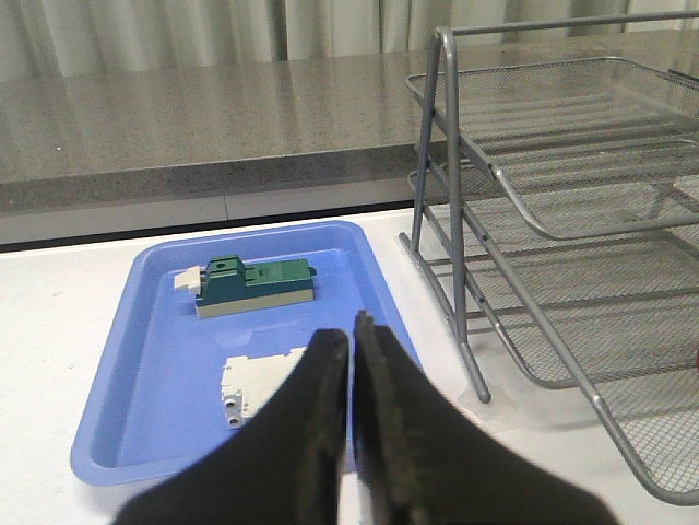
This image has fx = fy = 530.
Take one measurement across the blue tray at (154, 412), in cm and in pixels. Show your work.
True span ≈ 29.1 cm
Edges: (89, 393), (376, 261)
Apparent span = sqrt((376 - 89)^2 + (393 - 261)^2) = 316 px
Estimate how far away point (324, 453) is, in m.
0.08
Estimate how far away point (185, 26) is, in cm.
116.4
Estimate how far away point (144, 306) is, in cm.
55.2
